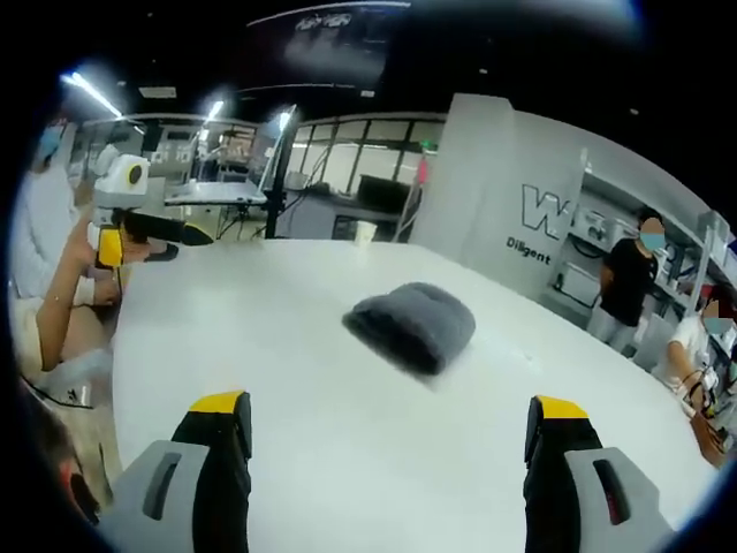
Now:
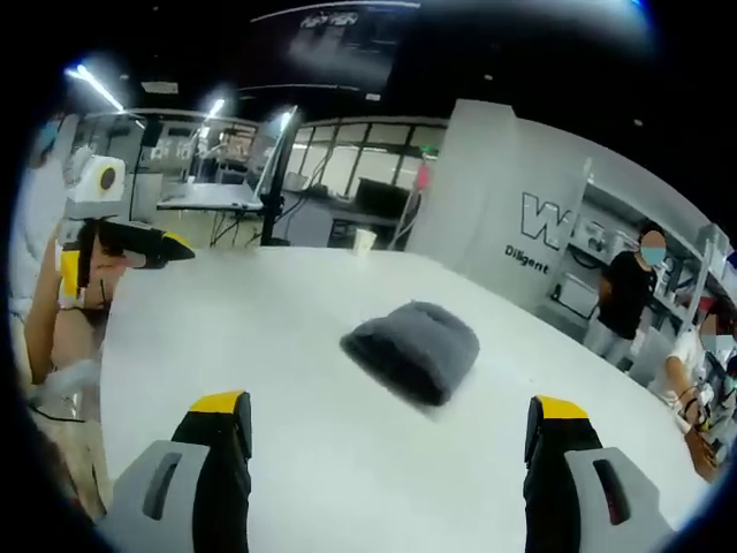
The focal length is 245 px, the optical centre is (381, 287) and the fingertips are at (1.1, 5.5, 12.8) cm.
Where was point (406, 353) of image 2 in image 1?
[401, 323]
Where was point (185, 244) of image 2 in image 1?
[205, 232]
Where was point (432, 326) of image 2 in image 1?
[428, 302]
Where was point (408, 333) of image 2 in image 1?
[404, 307]
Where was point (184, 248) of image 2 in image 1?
[204, 235]
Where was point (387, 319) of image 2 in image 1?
[386, 297]
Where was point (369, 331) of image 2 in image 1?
[367, 306]
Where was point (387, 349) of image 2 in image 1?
[385, 322]
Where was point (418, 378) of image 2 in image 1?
[415, 348]
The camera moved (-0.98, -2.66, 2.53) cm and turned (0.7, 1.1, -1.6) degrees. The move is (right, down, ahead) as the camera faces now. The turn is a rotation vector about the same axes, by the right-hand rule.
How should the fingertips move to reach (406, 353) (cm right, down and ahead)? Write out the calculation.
Same point in image 1: (401, 323)
Lens distortion: too large to triangulate
Depth ≈ 29.1 cm
Right of the camera ≈ 3.1 cm
Down from the camera ≈ 8.0 cm
Offset = (right, down, depth) - fingertips = (3.1, 8.0, 29.1) - (1.1, 5.5, 12.8) = (2.0, 2.5, 16.3) cm
Between the fingers? no
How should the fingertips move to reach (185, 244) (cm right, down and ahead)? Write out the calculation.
Same point in image 1: (205, 232)
Lens distortion: too large to triangulate
Depth ≈ 20.0 cm
Right of the camera ≈ -21.3 cm
Down from the camera ≈ -4.7 cm
Offset = (right, down, depth) - fingertips = (-21.3, -4.7, 20.0) - (1.1, 5.5, 12.8) = (-22.4, -10.2, 7.2) cm
Between the fingers? no
